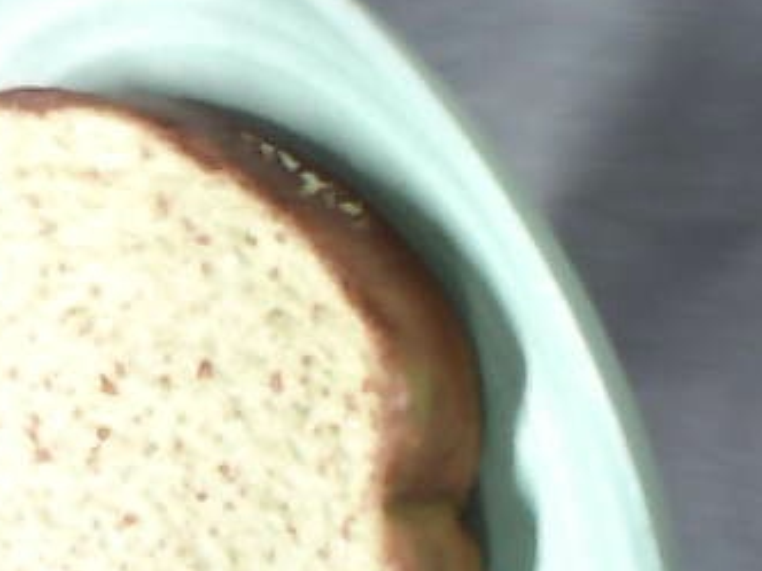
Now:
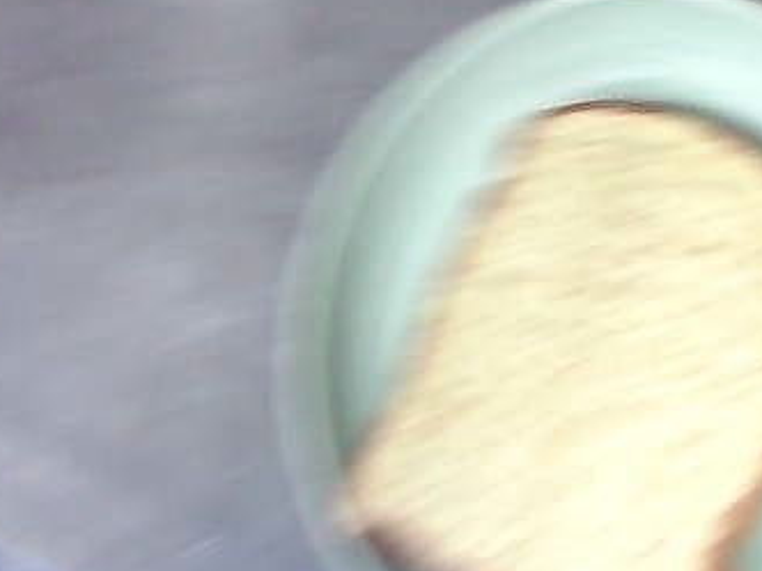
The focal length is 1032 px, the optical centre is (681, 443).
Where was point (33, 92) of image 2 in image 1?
hidden
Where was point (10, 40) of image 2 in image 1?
hidden
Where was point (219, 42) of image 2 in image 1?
hidden
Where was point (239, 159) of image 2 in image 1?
hidden
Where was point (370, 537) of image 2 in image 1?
out of view
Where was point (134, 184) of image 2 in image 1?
hidden
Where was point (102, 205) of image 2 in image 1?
hidden
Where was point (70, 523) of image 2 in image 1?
out of view
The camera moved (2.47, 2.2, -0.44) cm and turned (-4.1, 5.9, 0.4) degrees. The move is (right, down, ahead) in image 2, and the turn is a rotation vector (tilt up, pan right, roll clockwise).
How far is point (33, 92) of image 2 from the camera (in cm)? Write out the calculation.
Match in image 1: hidden, so can't triangulate
Depth by eye ≈ 35.5 cm
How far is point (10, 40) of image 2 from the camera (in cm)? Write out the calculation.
Match in image 1: hidden, so can't triangulate
Depth by eye ≈ 35.8 cm
